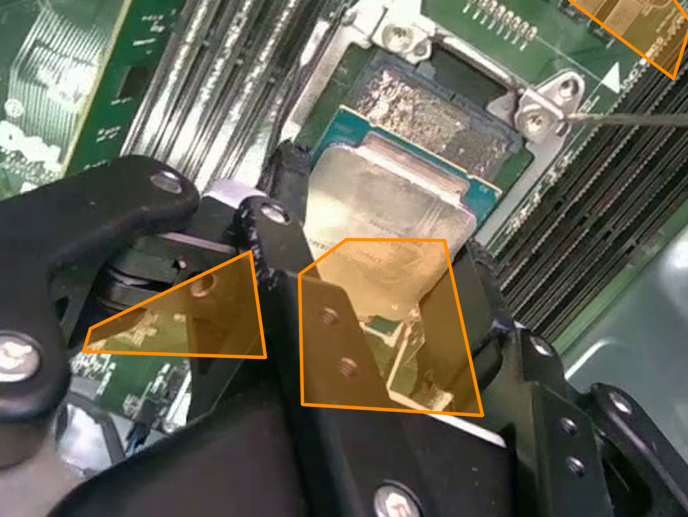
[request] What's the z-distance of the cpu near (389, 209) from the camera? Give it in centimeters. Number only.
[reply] 14
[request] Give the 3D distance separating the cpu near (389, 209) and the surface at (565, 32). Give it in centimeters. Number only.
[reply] 8
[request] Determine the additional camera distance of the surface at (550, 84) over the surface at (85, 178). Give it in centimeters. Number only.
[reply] 8
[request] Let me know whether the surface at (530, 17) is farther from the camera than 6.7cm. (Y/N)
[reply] Y.
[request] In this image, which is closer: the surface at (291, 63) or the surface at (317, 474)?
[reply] surface at (317, 474)
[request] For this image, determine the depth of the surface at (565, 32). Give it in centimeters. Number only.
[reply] 16
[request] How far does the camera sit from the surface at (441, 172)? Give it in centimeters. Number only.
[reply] 14
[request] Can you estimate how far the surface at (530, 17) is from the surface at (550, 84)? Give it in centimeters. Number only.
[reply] 2
